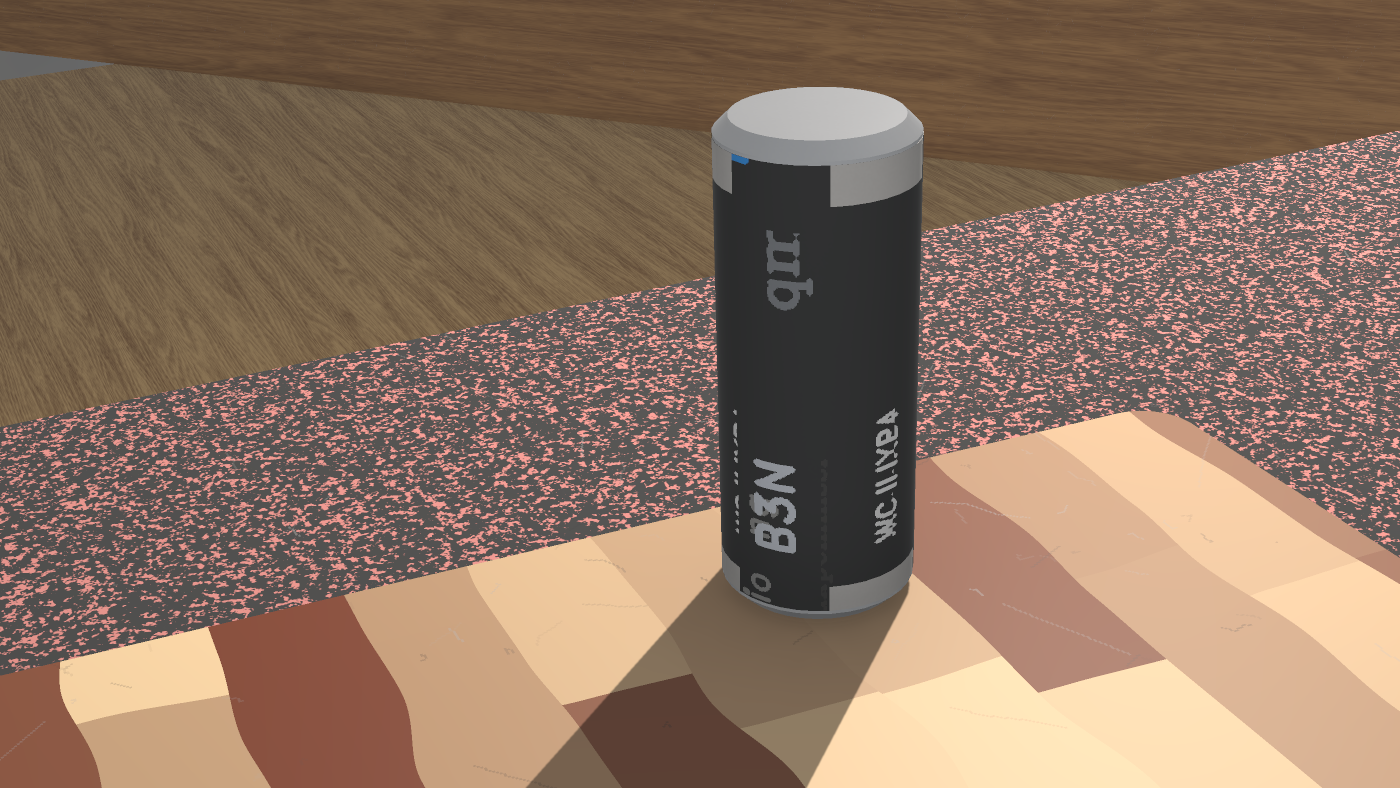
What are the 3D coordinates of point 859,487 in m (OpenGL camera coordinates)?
(0.041, -0.024, -0.497)

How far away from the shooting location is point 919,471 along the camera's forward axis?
0.592 m

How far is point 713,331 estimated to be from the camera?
2.297ft

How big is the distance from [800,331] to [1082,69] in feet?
10.677

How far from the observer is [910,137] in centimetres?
47.0

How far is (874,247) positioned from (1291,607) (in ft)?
0.510

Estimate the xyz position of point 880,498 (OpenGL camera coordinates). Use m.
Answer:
(0.047, -0.027, -0.502)

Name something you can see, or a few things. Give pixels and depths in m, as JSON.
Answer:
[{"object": "can", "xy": [817, 346], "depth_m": 0.478}]

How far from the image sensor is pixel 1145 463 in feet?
1.945

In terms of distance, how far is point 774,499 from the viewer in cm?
50.0

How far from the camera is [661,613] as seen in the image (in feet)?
1.712

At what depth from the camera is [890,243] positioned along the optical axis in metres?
0.473

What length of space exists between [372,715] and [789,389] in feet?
0.435

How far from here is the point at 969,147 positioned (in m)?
3.760

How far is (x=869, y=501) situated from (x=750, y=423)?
37 mm

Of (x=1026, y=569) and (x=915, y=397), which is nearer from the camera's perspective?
(x=915, y=397)

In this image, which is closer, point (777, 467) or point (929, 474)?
point (777, 467)

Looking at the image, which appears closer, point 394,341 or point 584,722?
point 584,722
